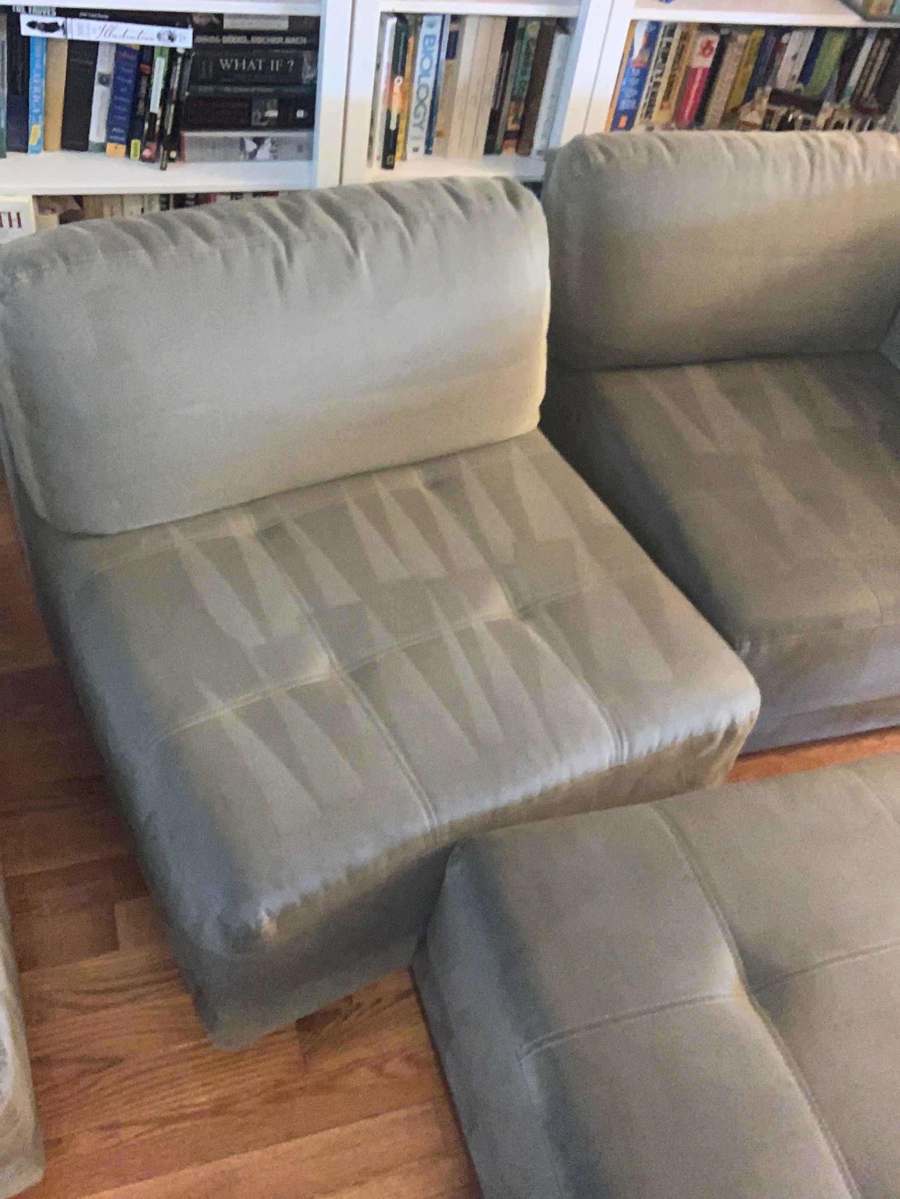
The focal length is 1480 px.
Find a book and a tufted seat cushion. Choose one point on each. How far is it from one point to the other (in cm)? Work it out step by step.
Book: at (395, 93), depth ≈ 243.7 cm
Tufted seat cushion: at (374, 702), depth ≈ 183.1 cm
Difference in the image plane ≈ 95.9 cm
Depth difference = 243.7 − 183.1 = 60.6 cm
Total distance = √(difference in the image plane² + depth difference²) = √(95.9² + 60.6²) = 113.4 cm
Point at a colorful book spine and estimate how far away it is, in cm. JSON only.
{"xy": [424, 84], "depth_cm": 245.2}
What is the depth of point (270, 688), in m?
1.824
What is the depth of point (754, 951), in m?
1.715
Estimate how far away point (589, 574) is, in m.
2.004
